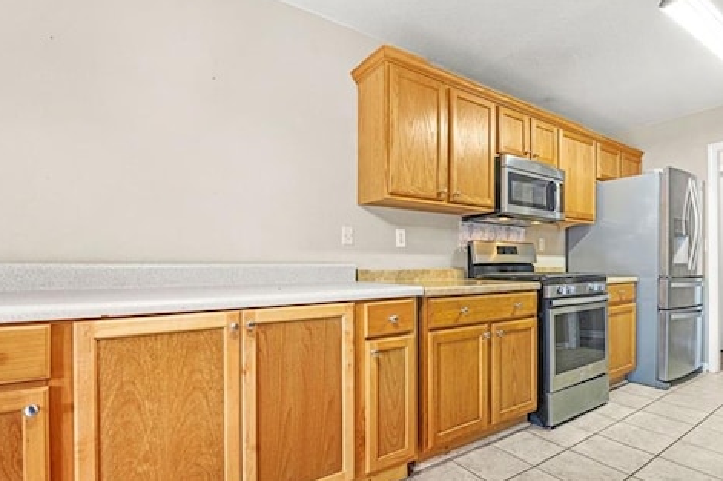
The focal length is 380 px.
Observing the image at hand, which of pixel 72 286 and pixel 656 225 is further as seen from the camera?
pixel 656 225

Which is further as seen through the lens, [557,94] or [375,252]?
[557,94]

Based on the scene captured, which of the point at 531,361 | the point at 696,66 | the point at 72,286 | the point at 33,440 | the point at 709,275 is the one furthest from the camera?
the point at 709,275

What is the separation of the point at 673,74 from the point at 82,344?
13.3ft

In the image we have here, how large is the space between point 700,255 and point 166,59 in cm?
441

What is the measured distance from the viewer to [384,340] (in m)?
1.67

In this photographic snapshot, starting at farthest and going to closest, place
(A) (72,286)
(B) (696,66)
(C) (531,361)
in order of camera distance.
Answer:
1. (B) (696,66)
2. (C) (531,361)
3. (A) (72,286)

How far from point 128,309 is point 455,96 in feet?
7.02

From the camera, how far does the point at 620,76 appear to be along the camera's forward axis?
117 inches

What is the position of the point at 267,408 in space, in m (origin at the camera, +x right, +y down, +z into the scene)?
(-0.34, 0.63, 1.40)

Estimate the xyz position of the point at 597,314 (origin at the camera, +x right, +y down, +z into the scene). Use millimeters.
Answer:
(1689, 529, 2576)

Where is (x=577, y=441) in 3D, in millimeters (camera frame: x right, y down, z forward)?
(1248, 1158, 2046)

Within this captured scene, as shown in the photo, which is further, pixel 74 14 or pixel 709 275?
pixel 709 275

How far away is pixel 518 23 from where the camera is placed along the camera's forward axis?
7.72 feet

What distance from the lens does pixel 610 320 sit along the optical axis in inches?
111

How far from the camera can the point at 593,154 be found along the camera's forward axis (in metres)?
3.39

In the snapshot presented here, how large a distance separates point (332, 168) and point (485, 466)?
72.2 inches

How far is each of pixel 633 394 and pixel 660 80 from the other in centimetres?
253

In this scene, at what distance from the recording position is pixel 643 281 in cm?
307

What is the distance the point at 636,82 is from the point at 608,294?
5.80 ft

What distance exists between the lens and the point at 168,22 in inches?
75.9

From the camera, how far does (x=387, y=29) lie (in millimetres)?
2444

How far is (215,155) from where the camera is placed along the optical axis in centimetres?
199
